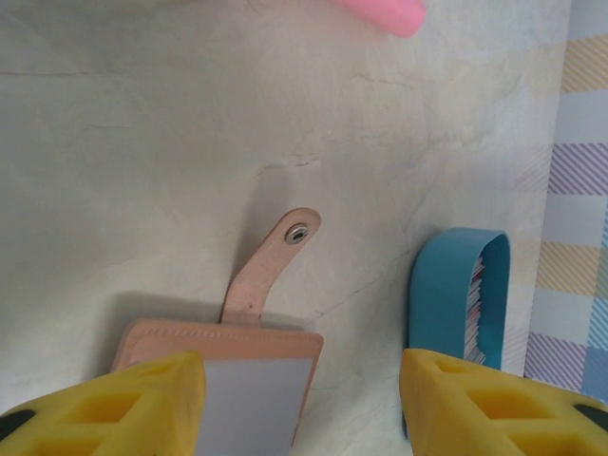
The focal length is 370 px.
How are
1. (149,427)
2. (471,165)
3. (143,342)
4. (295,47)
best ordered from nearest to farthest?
(149,427) → (143,342) → (295,47) → (471,165)

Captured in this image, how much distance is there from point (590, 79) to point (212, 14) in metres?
0.75

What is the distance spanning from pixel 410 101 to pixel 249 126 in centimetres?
13.9

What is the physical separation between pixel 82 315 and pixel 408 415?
96 millimetres

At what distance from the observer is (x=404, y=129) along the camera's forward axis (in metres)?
0.24

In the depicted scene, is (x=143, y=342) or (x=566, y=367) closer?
(x=143, y=342)

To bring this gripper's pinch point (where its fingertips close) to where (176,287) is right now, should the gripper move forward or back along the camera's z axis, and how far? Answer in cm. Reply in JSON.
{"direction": "forward", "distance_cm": 4.1}

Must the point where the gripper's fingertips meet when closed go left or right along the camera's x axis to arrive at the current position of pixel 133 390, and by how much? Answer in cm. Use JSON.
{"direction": "left", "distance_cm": 3.2}

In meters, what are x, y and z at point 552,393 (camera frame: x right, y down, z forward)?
(0.046, 0.030, 0.067)

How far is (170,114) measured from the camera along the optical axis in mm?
125

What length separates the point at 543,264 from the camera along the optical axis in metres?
0.69

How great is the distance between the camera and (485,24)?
324 mm

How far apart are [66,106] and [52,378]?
7.8 cm

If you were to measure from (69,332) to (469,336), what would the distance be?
0.30m

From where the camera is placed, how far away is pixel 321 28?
173 mm

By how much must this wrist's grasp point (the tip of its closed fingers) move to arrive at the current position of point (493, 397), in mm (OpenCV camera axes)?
(36, -3, -23)

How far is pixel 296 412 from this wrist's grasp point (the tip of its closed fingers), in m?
0.11

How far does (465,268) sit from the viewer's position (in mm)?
237

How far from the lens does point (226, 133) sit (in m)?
0.14

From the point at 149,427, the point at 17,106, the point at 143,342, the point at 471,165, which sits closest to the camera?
the point at 149,427

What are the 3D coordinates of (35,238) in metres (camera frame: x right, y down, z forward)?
(-0.072, 0.003, 0.101)

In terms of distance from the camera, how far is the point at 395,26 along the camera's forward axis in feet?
0.63

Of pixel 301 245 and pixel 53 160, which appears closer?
pixel 53 160

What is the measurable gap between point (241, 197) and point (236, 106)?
1.38 inches

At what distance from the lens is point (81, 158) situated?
0.11 meters

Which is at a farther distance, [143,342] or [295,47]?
[295,47]

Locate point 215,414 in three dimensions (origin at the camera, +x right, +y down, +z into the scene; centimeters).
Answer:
(-3.4, 7.5, 15.0)
